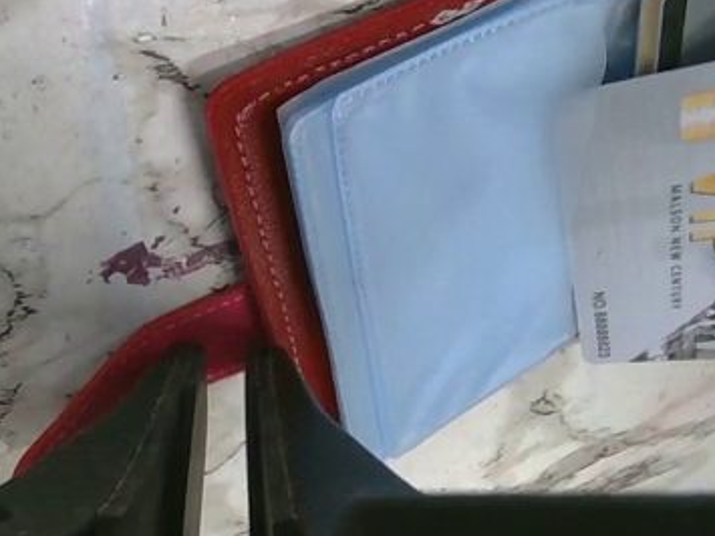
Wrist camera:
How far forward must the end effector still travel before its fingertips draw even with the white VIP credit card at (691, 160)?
3.0 centimeters
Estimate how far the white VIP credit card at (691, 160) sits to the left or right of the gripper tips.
right by 8.9 centimeters
